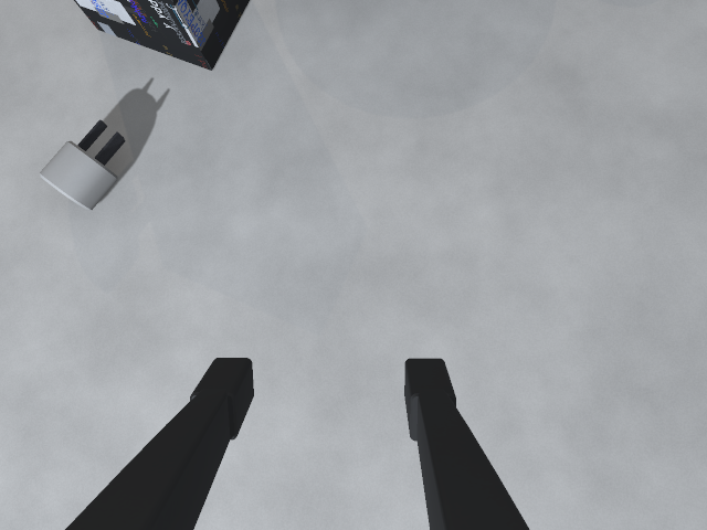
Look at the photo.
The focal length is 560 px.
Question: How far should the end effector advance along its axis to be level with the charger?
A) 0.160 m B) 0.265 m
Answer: A

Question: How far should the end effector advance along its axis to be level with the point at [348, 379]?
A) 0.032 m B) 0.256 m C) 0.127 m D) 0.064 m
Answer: C

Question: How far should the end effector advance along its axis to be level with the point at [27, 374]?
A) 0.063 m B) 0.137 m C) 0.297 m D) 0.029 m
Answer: B

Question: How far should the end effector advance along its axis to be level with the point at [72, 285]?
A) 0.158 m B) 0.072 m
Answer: A

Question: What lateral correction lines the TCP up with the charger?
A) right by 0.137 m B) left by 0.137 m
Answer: B

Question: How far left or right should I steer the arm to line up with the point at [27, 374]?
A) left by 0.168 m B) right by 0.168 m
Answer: A

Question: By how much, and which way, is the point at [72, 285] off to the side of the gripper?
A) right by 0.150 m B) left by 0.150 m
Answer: B

